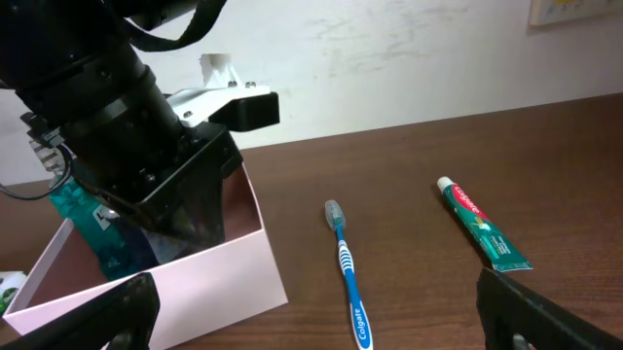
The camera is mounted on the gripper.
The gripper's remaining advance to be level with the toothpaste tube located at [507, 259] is 15.4 centimetres.
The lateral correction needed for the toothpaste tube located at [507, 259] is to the right.
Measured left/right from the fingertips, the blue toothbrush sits 2.8 centimetres right.
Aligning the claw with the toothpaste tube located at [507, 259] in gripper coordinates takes 17.8 centimetres right and 11.6 centimetres down.
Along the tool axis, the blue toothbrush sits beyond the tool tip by 24.6 centimetres.
